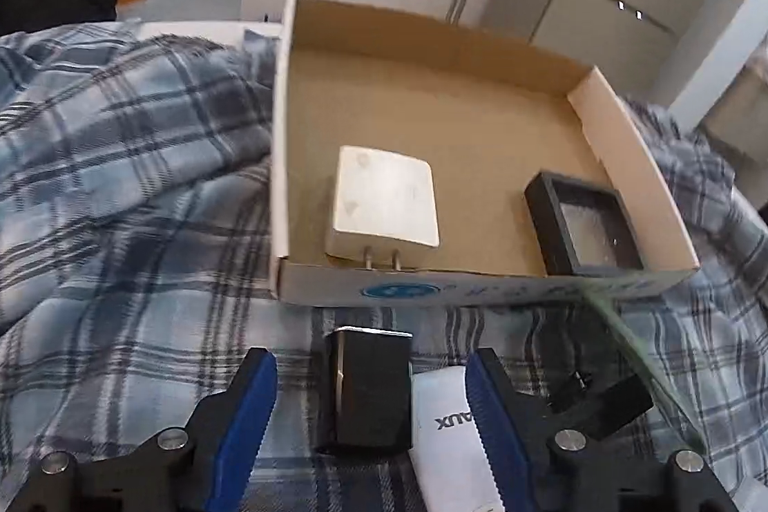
versus the open cardboard box located at (x=297, y=112), the white remote in camera depth: closer
The blue plaid cloth located at (x=62, y=209) is placed, relative to the open cardboard box located at (x=297, y=112), to the left in this shot.
To place the white adapter at the black square tray located at (x=587, y=222), the robot would have to move it horizontally to the right in the image.
